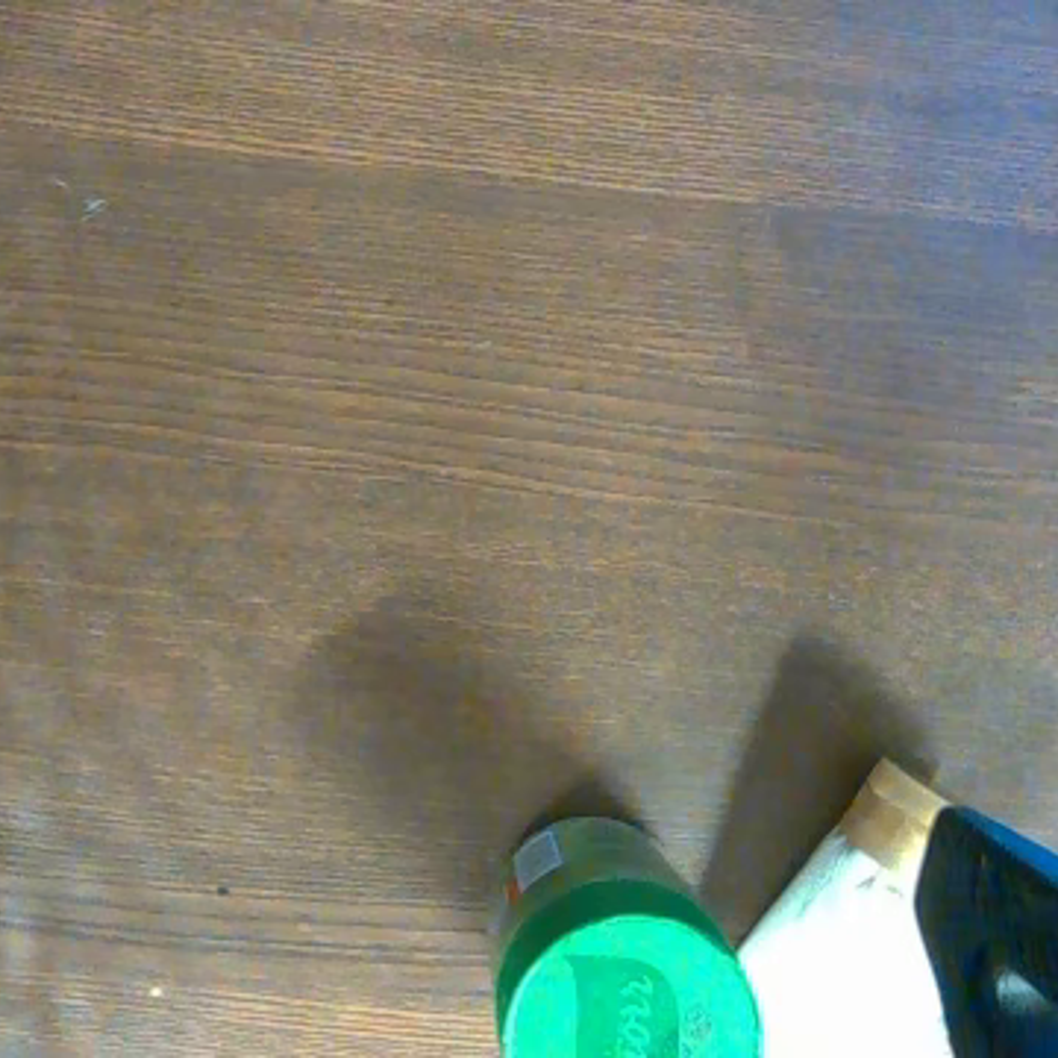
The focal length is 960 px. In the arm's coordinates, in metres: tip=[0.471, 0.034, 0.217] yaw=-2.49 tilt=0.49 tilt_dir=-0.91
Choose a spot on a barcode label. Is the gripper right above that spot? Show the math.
Barcode label: at (533, 862)
Where the gripper would land: (454, 654)
Offset right in the picture ≈ 0.025 m
Offset up in the picture ≈ -0.060 m
Picture right, in the arm's axes = (cos(yaw), sin(yaw)) = (cos(-2.49), sin(-2.49)) = (-0.795, -0.606)
Picture up, in the arm's axes = (-sin(yaw), cos(yaw)) = (0.606, -0.795)
Move = offset right · picture right + offset up · picture up = 0.025 · (-0.795, -0.606) + (-0.060) · (0.606, -0.795) = (-0.056, 0.033) m
New position = tip + move = (0.471, 0.034) + (-0.056, 0.033) = (0.415, 0.067) m
Distance to move = √((-0.056)² + 0.033²) = 0.065 m
Lined up (within 0.02 m)? 0.065 ≥ 0.02, so no
